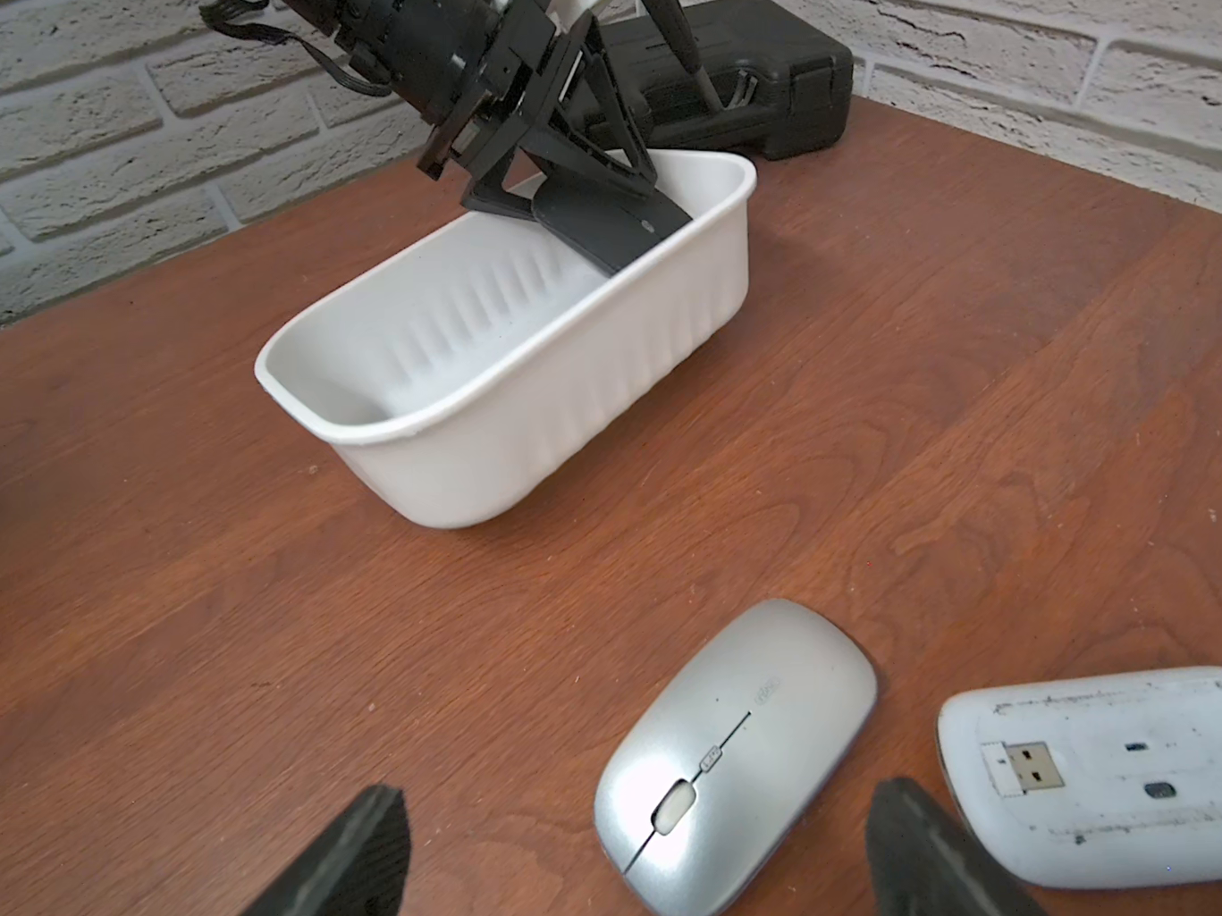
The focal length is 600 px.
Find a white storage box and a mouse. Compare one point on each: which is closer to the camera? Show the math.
White storage box: at (375, 367), depth ≈ 32.0 cm
Mouse: at (727, 759), depth ≈ 19.6 cm
Depths: 19.6 < 32.0
Closer: mouse
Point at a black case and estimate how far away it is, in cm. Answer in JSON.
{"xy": [751, 36], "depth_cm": 48.1}
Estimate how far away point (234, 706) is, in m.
0.245
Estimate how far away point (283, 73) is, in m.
0.573
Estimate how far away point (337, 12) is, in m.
0.253
